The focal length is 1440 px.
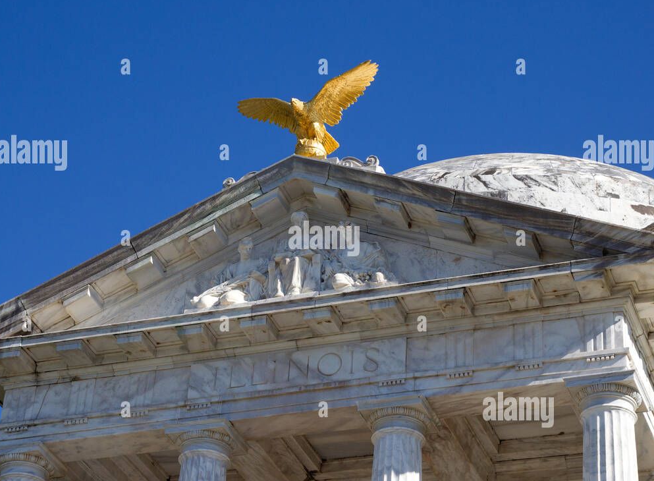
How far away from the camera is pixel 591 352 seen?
26193 millimetres

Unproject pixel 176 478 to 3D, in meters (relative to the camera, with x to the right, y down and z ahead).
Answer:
(-3.44, 5.43, 32.64)

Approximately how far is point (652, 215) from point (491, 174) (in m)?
4.59

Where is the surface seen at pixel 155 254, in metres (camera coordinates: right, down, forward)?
(-3.59, 0.30, 29.99)

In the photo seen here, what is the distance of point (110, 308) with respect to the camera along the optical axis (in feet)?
99.8

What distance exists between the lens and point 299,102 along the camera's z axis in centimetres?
3069

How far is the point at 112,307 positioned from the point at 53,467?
11.7 ft

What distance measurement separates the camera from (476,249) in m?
27.9

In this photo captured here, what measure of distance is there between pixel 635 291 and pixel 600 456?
325 centimetres

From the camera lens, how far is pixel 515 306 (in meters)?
27.0

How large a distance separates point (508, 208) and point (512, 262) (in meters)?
1.06

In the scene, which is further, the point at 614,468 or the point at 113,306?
the point at 113,306

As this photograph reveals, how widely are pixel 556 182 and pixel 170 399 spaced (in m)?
15.0

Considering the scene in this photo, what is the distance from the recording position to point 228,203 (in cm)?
2994

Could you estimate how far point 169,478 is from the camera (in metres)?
32.7

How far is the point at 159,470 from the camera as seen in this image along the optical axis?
3236cm

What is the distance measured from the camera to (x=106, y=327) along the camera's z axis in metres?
29.1

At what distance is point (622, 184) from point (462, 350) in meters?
14.4

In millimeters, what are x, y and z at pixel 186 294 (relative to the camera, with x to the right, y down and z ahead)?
(-2936, 1123, 30024)
